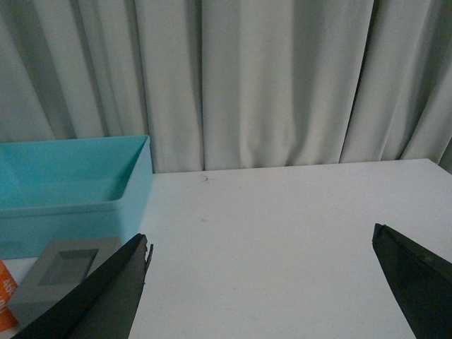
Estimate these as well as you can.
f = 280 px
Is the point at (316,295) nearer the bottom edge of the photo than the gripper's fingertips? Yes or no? yes
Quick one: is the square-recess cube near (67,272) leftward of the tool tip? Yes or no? yes
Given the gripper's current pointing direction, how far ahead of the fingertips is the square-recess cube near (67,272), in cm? 15.7
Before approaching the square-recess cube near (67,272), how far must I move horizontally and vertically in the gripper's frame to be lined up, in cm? 20.2 to the left, 20.5 down
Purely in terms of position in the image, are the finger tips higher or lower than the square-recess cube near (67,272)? higher
